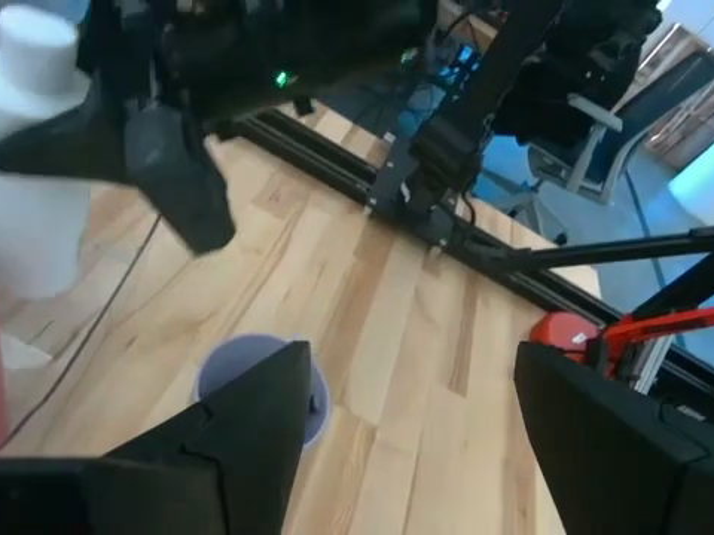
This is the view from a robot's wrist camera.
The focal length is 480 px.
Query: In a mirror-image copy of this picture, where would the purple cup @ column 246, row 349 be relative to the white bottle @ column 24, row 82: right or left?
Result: Left.
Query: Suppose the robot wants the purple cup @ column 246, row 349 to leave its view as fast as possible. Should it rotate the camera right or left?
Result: Right.
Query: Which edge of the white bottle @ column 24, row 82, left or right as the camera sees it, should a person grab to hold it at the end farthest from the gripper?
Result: Left.
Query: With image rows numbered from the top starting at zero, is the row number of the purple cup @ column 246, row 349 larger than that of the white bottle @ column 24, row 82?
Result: Yes.
